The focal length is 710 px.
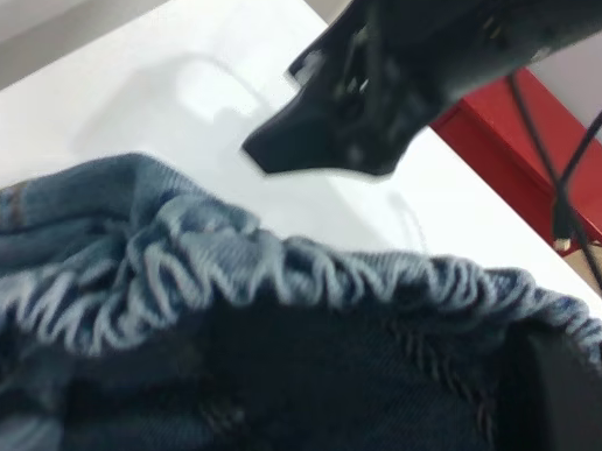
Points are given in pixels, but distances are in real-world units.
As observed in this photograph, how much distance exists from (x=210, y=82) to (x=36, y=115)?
14.0 centimetres

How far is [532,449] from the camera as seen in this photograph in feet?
0.289

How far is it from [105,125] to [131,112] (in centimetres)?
2.4

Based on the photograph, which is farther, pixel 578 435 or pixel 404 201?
pixel 404 201

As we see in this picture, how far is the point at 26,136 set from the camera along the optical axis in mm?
420

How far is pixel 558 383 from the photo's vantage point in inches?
4.07

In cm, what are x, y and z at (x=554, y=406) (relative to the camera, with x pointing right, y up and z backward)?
(3.4, -2.4, -9.7)

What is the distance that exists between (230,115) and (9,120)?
0.159 metres

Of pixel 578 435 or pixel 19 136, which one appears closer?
pixel 578 435

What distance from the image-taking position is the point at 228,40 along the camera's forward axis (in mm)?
563

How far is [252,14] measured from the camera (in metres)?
0.596

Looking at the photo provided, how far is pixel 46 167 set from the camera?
41.9cm

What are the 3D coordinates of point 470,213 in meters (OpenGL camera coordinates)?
(0.148, 0.010, -0.627)

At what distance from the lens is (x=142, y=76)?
0.495m

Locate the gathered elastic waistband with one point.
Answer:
[265,276]

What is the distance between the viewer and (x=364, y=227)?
545mm

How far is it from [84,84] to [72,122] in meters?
0.034

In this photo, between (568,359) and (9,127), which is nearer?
(568,359)
